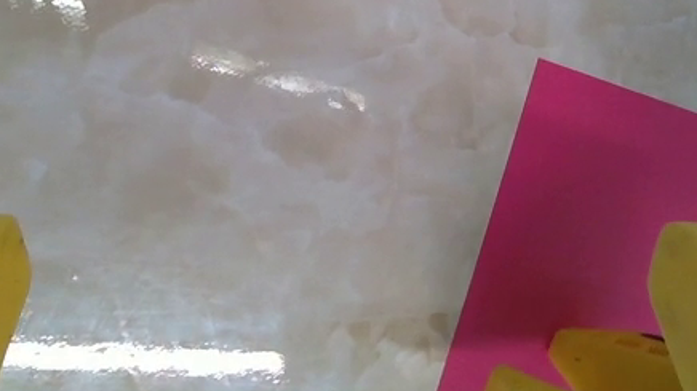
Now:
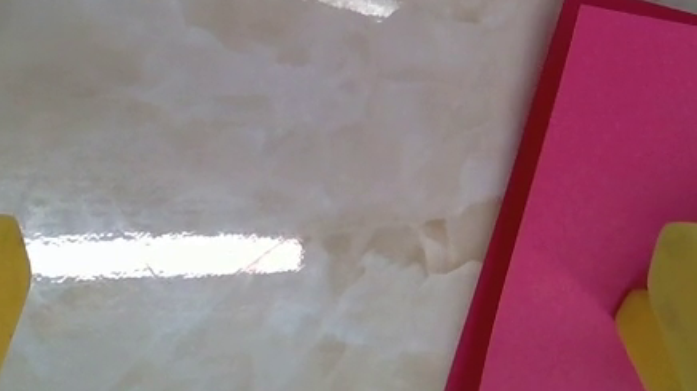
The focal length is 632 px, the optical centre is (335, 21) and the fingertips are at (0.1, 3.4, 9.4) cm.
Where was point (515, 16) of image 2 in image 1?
[504, 145]
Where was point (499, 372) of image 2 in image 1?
out of view
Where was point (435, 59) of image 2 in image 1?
[443, 178]
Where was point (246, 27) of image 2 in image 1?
[305, 151]
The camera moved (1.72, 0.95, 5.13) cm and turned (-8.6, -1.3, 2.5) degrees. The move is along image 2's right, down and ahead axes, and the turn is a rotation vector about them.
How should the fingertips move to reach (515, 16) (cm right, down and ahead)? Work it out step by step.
Same point in image 1: (504, 145)
Lens distortion: small
Corrected for the turn = (504, 145) rotated by (8.6, 1.3, -2.5) degrees = (520, 41)
Shift in y = 41 - 16 = 25 px
Pixels from centre = 41 - 21 = 20 px
Depth = (focal length * move down - pixels from centre * move ahead) / shift = (632 * 0.95 - 20 * 5.13) / 25 = (600.4 - 102.6) / 25 = 497.8 / 25 = 19.9 cm
Right of the camera = (x - centre x) * depth / focal length = (515 - 335) * 19.9 / 632 = 5.7 cm
Down from the camera = (y - centre y) * depth / focal length = (16 - 21) * 19.9 / 632 = -0.2 cm
Offset = (right, down, depth) - fingertips = (5.7, -0.2, 19.9) - (0.1, 3.4, 9.4) = (5.6, -3.6, 10.5) cm
Is that point where the fingertips would close? no
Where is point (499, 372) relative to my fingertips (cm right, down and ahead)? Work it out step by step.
Same point in image 1: out of view, so can't triangulate
Depth by eye ~ 21.0 cm
Right of the camera = (x - centre x) * depth / focal length = (499 - 335) * 21.0 / 632 = 5.4 cm
Down from the camera = (y - centre y) * depth / focal length = (372 - 21) * 21.0 / 632 = 11.7 cm
Offset = (right, down, depth) - fingertips = (5.4, 11.7, 21.0) - (0.1, 3.4, 9.4) = (5.3, 8.3, 11.6) cm
Is that point where the fingertips would close? no
